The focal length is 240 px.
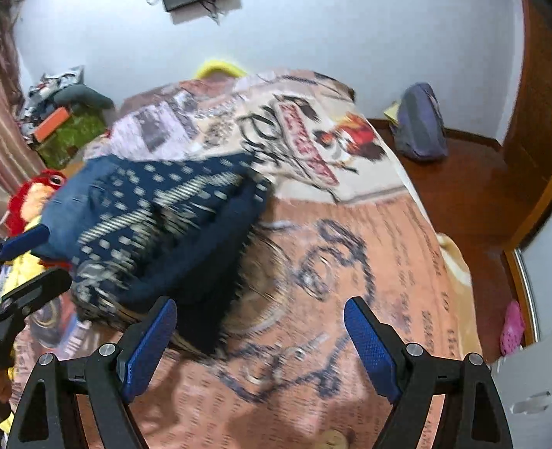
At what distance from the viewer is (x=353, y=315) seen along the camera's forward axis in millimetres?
100

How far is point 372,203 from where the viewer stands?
34.8cm

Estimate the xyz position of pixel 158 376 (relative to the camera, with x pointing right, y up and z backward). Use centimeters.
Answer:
(-11.4, -15.0, -18.1)

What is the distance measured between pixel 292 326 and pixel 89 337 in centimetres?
25.0

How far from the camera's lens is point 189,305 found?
8.03 inches

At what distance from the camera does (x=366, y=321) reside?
8.7cm

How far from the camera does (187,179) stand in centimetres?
25.9

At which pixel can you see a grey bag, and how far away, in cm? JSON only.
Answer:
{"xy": [421, 121], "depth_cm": 106.6}

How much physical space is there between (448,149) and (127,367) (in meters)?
1.762

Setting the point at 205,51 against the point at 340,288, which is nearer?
the point at 340,288

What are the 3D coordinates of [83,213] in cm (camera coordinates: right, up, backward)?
(-33.6, 2.6, -31.9)

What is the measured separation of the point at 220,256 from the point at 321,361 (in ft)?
0.485

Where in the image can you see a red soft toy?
[29,199]

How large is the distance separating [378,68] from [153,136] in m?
1.300

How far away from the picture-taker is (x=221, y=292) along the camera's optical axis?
0.756 ft

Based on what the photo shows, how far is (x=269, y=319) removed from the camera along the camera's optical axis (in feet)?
0.798

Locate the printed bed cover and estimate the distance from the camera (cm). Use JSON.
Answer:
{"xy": [343, 292], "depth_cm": 25.2}

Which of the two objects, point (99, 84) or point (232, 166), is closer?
point (232, 166)

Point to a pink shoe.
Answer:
(512, 327)

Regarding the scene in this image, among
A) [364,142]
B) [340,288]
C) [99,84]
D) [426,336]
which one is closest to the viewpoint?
[426,336]

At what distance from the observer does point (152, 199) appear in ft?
0.775
